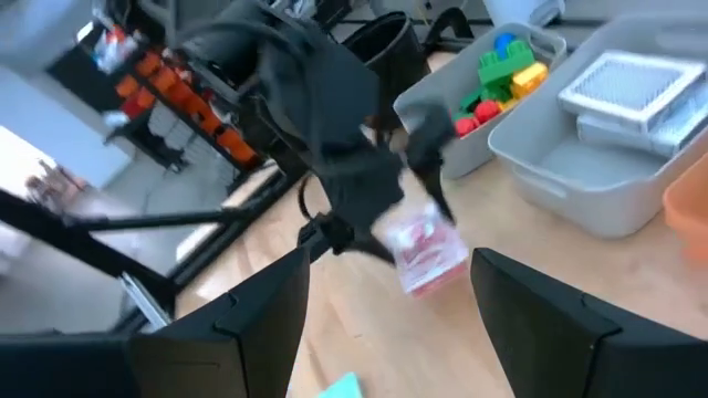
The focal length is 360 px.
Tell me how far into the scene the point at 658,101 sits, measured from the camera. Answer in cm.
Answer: Close to 30.2 centimeters.
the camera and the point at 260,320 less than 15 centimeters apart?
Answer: Yes.
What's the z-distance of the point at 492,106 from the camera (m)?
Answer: Roughly 0.417 meters from the viewpoint.
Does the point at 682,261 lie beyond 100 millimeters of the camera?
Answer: Yes.
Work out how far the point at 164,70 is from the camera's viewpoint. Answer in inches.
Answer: 88.0 inches.
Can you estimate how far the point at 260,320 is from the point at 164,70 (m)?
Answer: Looks like 2.614 meters.
